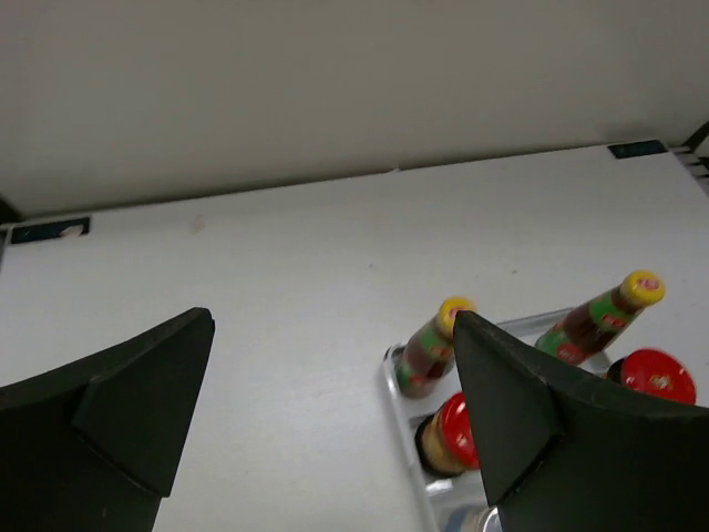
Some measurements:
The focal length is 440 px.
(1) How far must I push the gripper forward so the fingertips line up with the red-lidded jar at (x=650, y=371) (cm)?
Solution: ~10.4 centimetres.
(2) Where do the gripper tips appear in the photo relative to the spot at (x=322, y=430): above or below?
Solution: Above.
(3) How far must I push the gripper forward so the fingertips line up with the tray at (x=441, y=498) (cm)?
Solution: ~2.4 centimetres.
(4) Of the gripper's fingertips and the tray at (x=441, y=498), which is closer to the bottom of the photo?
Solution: The tray at (x=441, y=498).
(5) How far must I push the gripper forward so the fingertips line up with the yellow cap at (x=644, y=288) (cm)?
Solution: ~15.4 centimetres.
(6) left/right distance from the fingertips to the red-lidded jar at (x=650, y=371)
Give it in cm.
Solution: Right: 29.3 centimetres.
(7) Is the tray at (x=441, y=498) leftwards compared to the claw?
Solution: No.
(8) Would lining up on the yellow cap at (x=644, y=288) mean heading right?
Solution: Yes.
